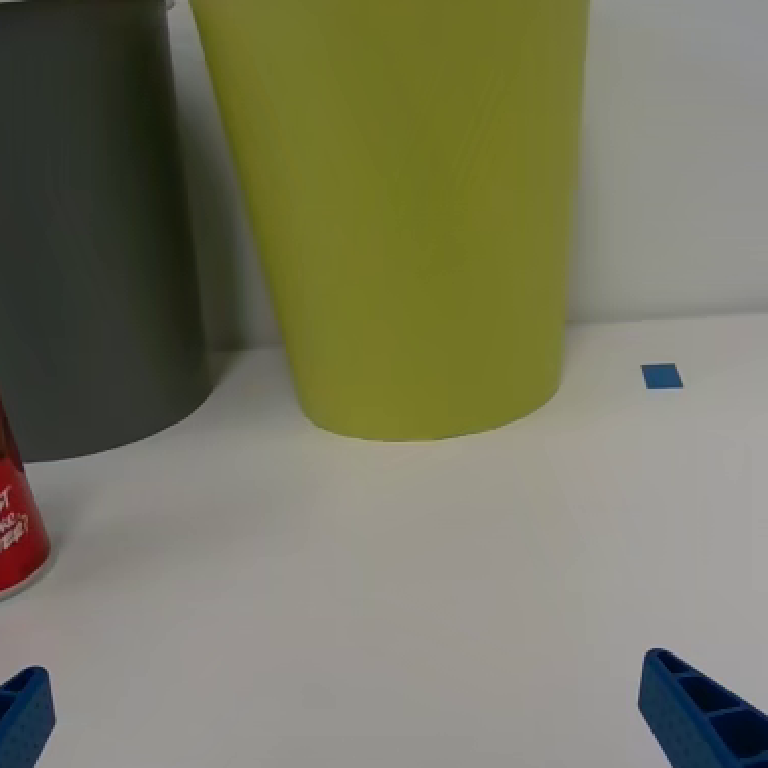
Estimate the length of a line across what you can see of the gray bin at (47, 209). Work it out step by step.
True size ≈ 22.8 cm
Opposite edges: (2, 3), (58, 458)
Apparent size = √((58 - 2)² + (458 - 3)²) = 458 px
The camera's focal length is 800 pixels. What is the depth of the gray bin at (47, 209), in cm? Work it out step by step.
Distance = focal length × true size / apparent size = 800 × 22.8 / 458 = 39.8 cm
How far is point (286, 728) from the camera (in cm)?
24.5
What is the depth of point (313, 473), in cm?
39.8
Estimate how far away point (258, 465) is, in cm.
41.6
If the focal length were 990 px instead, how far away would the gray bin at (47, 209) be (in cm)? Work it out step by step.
Distance = focal length × true size / apparent size = 990 × 22.8 / 458 = 49.3 cm
